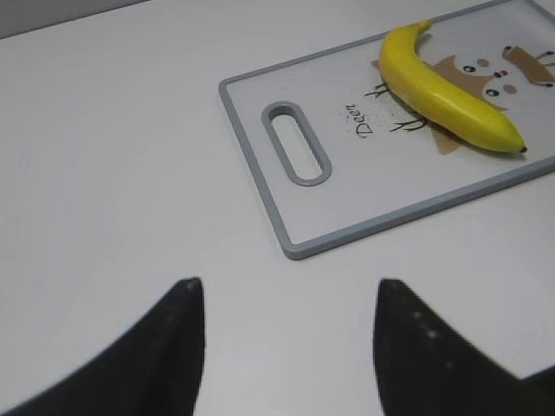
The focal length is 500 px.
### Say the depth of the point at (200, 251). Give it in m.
Its depth is about 0.405 m.

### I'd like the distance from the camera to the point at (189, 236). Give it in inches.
The camera is 16.3 in from the point at (189, 236).

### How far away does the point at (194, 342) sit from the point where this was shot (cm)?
Around 11.0 cm.

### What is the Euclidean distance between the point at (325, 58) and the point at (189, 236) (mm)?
It's about 247 mm.

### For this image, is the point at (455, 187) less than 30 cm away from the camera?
No.

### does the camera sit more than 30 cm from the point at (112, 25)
Yes.

